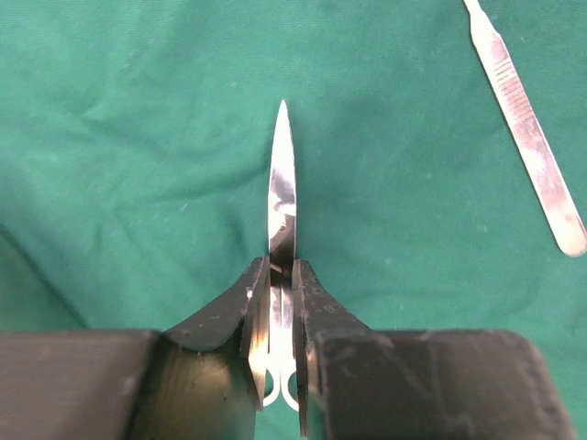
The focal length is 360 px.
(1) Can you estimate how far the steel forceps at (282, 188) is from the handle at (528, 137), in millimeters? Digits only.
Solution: 95
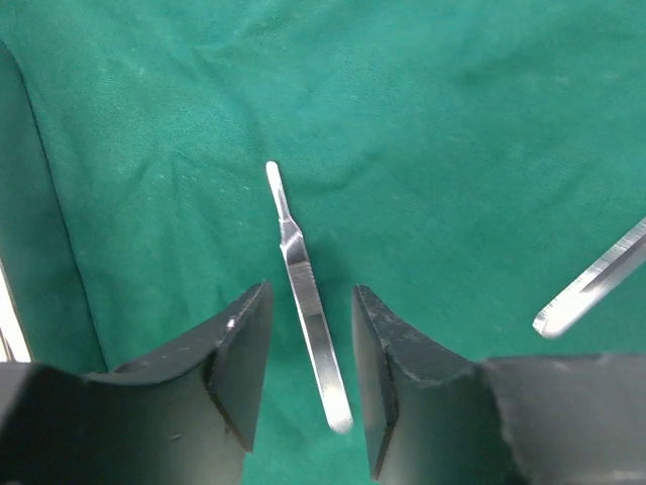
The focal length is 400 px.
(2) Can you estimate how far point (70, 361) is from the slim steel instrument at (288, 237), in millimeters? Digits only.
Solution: 95
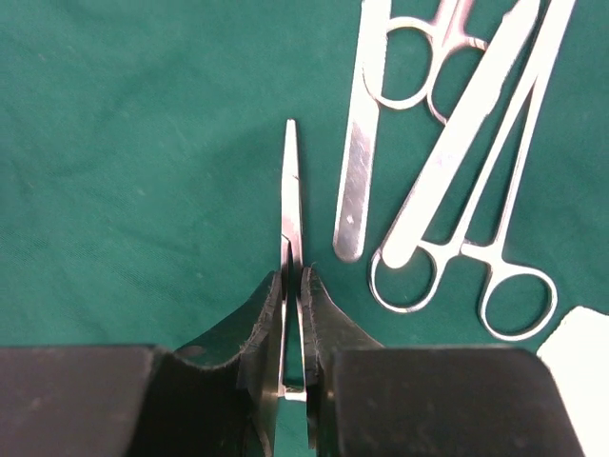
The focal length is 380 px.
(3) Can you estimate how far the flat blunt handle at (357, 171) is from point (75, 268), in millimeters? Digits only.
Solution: 128
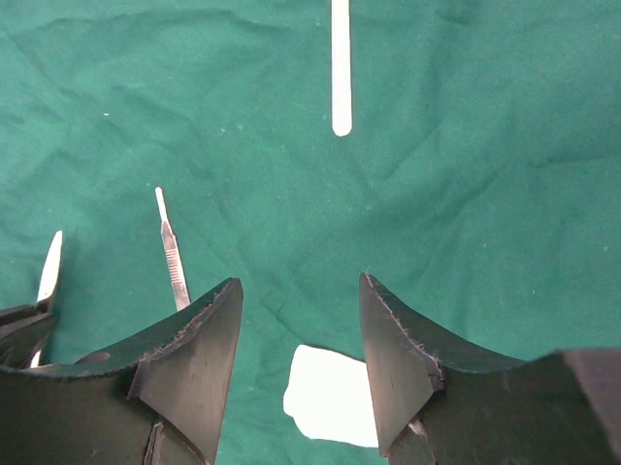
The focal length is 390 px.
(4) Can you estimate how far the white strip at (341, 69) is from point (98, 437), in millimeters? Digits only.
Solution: 217
